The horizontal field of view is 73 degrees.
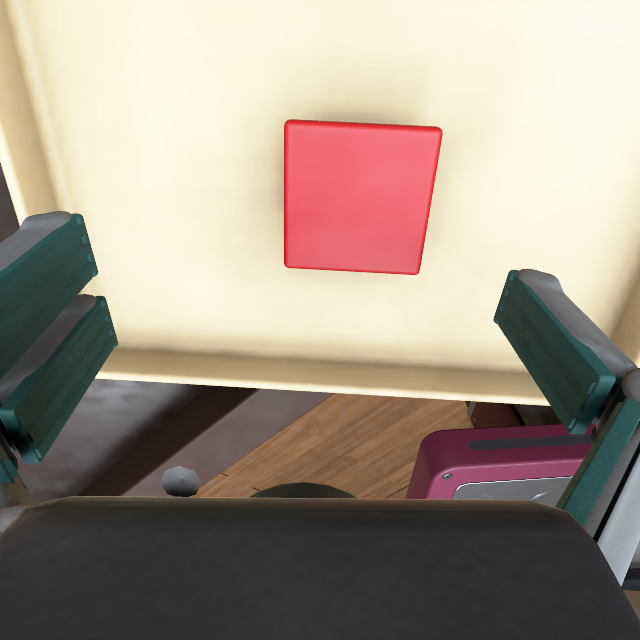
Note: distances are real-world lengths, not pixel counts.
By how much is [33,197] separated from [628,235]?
9.52 inches

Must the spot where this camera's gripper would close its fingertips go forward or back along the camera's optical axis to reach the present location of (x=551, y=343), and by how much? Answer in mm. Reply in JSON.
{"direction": "back", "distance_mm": 26}

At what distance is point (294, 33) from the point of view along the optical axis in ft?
0.501

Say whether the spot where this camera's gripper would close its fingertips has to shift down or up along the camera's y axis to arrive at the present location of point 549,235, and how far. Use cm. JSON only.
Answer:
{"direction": "up", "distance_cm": 2.6}

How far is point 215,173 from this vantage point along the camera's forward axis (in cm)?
17.8

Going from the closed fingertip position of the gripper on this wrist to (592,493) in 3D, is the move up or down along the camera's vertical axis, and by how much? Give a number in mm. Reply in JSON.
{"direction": "down", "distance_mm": 36}

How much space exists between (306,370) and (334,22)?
0.141 metres

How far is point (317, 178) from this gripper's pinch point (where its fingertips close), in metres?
0.042

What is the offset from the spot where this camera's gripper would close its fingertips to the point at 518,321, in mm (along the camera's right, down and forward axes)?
(60, 10, -10)

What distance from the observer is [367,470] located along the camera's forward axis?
181.0 centimetres

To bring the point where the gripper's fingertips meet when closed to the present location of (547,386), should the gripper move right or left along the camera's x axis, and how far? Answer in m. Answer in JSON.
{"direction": "right", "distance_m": 0.061}

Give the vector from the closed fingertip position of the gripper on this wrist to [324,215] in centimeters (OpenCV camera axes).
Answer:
(0.6, -2.8, 2.2)

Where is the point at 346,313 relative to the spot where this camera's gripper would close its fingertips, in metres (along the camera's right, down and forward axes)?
(0.017, 0.006, 0.074)

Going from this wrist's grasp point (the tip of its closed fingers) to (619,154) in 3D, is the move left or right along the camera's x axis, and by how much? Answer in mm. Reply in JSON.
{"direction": "right", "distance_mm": 120}

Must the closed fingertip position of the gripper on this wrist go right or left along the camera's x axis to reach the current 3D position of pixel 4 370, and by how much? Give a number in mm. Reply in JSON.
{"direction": "left", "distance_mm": 61}

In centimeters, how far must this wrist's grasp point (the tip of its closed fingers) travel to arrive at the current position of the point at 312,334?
8.3

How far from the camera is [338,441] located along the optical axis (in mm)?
1672

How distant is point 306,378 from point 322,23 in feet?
0.462

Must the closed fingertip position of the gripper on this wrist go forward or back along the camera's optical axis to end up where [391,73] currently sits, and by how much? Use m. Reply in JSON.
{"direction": "forward", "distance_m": 0.025}

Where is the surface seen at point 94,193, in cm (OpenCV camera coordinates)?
(-9.5, -5.3, 18.4)
